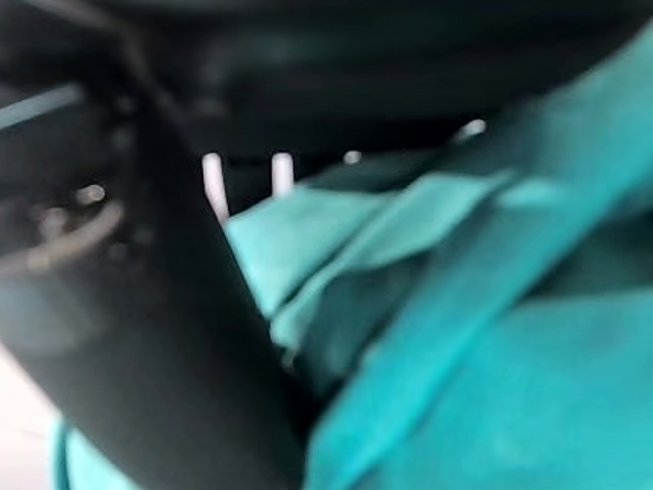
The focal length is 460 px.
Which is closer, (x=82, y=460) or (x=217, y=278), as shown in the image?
(x=217, y=278)

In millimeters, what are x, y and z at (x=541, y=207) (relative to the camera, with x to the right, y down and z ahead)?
(35, -6, 77)

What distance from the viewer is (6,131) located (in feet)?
0.170

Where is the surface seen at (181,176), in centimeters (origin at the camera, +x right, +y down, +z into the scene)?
(-1.8, -0.9, 5.8)

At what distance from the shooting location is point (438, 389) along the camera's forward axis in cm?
7.7

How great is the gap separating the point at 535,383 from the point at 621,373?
0.015m

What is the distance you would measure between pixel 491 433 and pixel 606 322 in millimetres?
27

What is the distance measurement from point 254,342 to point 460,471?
0.143ft

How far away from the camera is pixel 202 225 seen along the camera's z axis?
6.0cm

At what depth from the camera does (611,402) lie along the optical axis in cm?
7.8

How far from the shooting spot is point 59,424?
10.8cm

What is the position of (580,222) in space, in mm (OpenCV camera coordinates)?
(41, -4, 76)

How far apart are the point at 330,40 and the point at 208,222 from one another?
2.7 centimetres

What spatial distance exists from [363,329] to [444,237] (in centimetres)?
2.1

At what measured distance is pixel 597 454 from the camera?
0.077 meters

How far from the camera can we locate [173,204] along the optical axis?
0.057 meters

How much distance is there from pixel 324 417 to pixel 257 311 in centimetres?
2.2

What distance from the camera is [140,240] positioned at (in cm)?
5.3

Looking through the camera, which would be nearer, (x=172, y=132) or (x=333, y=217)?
(x=172, y=132)

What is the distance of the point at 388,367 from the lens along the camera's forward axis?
0.074 m
